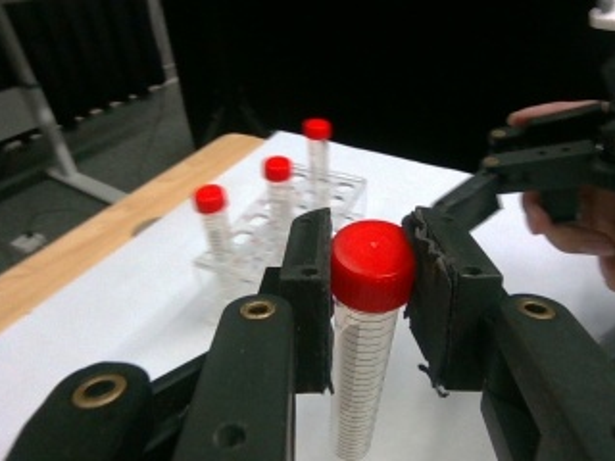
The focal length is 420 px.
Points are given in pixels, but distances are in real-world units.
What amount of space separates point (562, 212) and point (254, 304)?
0.640 feet

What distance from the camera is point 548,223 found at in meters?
0.21

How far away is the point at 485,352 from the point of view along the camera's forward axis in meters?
0.07

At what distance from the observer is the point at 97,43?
2.14 metres

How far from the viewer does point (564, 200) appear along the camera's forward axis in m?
0.20

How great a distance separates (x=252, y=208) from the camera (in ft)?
1.18

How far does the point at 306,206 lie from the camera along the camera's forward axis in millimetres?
363

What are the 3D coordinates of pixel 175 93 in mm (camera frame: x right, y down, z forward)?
(-772, -811, 2510)

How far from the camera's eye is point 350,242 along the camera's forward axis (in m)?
0.09

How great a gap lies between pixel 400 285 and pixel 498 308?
21mm

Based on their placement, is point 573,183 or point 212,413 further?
point 573,183

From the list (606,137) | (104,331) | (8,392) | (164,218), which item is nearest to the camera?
(606,137)

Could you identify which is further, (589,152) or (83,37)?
(83,37)

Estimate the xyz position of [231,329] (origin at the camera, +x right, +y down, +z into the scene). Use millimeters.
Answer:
(-12, 15, 65)

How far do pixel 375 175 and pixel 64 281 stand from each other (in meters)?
0.36

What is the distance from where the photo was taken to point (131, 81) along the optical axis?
2.37m

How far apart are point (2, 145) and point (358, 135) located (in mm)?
1687

